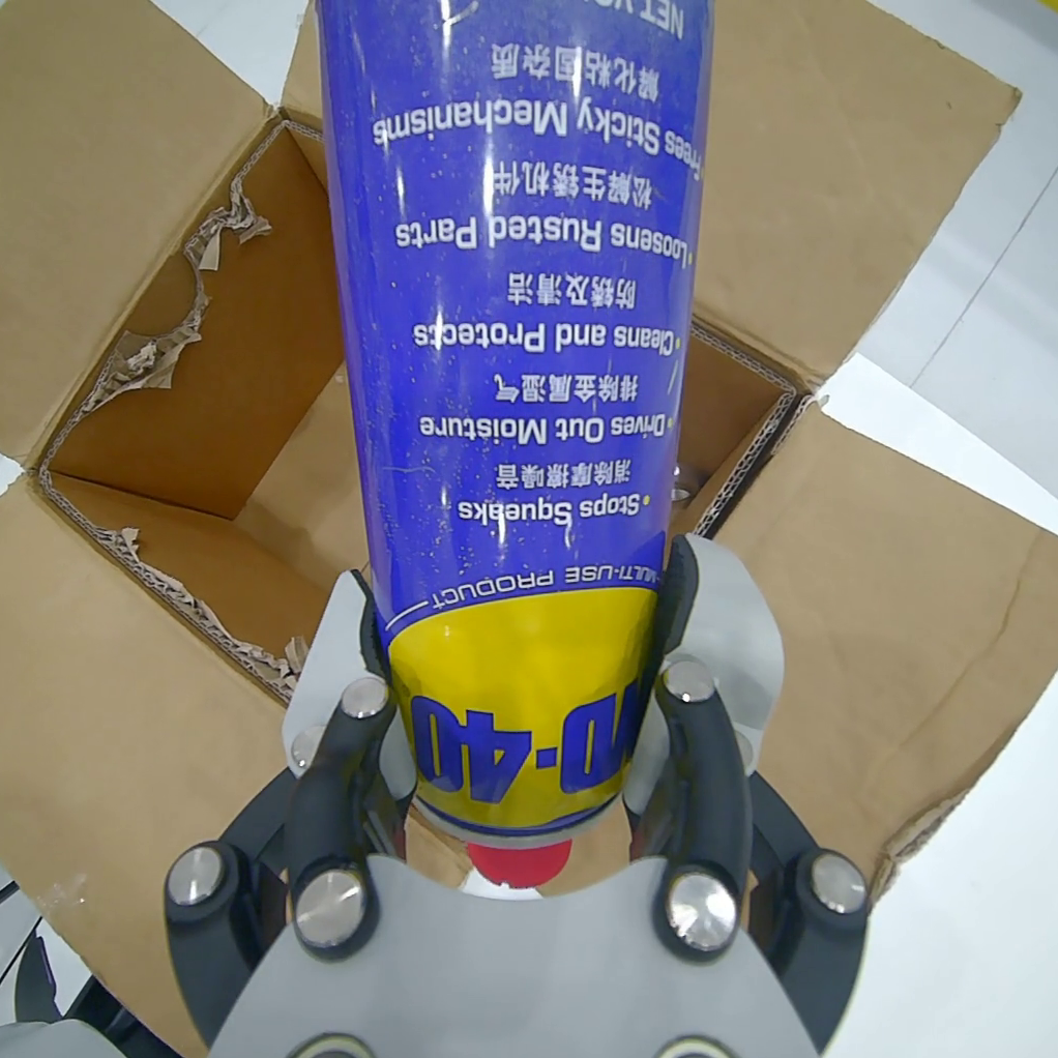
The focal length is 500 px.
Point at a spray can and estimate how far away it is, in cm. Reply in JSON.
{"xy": [509, 309], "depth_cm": 6.9}
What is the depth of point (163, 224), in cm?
23.7
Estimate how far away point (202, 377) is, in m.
0.296
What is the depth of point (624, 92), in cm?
6.3
